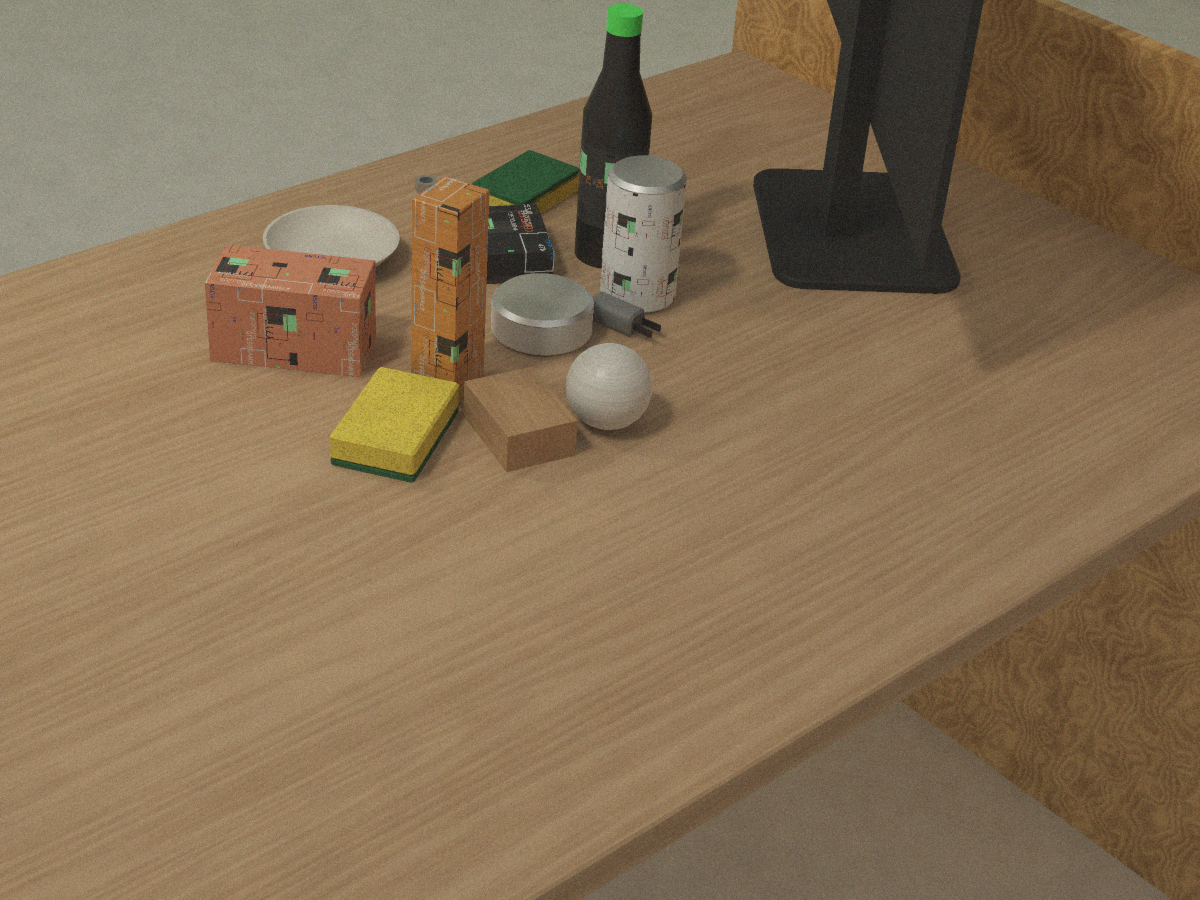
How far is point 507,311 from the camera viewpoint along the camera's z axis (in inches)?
60.83

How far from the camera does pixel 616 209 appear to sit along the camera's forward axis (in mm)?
1571

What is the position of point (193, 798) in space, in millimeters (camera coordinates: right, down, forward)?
(-244, 209, 1129)

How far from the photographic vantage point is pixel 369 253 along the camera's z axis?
5.476 feet

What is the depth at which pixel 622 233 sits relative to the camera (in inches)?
62.13

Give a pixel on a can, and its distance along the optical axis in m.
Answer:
[643,231], 1.571 m

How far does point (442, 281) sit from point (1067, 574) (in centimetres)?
51.1

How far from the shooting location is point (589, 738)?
3.912 ft

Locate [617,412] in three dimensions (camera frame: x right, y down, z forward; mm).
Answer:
(13, -29, 1438)

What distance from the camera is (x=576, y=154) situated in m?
1.865

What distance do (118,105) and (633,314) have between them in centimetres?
216.6

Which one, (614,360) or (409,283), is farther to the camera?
(409,283)

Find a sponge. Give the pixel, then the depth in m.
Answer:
(530, 181), 1.756 m

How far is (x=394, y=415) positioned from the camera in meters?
1.424

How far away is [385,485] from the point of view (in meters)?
1.398

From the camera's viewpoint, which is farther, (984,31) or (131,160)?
(131,160)

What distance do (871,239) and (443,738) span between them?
2.473ft

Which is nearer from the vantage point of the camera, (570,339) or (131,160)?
(570,339)

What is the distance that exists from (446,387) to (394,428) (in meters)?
0.069
